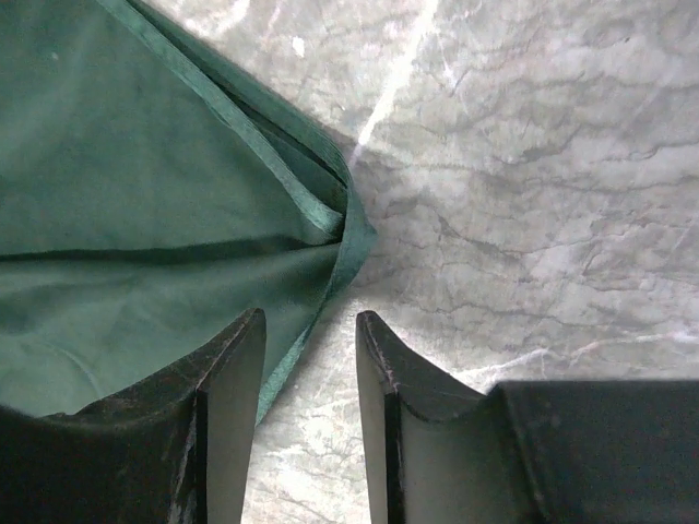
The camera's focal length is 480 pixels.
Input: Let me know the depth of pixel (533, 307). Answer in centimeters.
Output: 14.9
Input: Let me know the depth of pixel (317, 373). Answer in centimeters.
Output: 18.4
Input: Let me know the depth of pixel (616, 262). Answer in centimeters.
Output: 13.7
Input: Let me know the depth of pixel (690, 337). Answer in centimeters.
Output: 13.6
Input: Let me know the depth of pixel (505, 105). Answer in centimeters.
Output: 13.6
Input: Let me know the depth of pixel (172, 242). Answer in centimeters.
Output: 19.0
